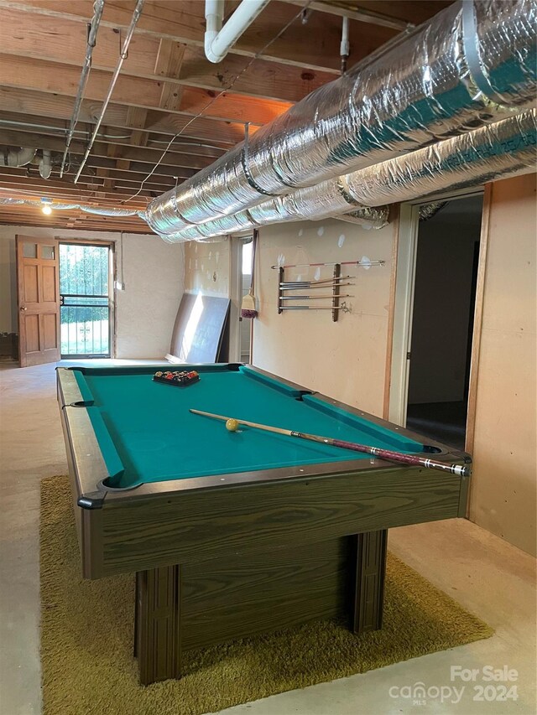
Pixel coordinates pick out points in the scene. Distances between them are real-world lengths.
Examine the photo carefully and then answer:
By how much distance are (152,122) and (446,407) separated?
454 centimetres

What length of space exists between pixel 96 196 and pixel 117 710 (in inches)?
202

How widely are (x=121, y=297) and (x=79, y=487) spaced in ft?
26.0

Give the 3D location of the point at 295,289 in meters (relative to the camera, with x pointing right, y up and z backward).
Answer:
(0.28, 0.69, -5.20)

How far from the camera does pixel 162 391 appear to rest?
295cm

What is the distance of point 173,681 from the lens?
1775 mm

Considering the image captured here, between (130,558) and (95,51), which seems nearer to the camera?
(130,558)

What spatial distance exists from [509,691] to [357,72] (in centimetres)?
232

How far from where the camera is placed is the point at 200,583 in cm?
185

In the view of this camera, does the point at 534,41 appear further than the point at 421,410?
No

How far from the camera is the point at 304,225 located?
16.5 ft

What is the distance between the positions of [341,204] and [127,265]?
6.41 meters

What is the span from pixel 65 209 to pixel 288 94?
16.7 ft

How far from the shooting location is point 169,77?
92.6 inches

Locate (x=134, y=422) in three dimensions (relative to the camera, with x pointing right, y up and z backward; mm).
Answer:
(-594, -290, -2268)

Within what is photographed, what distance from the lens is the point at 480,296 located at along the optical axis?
3.03m

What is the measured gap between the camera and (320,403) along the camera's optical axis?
8.46 feet

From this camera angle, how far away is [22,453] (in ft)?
13.5

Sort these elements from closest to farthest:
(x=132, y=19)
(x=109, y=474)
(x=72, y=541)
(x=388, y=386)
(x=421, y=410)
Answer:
(x=109, y=474), (x=132, y=19), (x=72, y=541), (x=388, y=386), (x=421, y=410)

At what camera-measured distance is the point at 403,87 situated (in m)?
1.64

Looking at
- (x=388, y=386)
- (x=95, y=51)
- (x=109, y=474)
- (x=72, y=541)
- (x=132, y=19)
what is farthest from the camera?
(x=388, y=386)

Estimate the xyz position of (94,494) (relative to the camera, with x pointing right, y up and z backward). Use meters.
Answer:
(-0.48, -0.38, -1.40)

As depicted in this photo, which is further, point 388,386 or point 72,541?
point 388,386
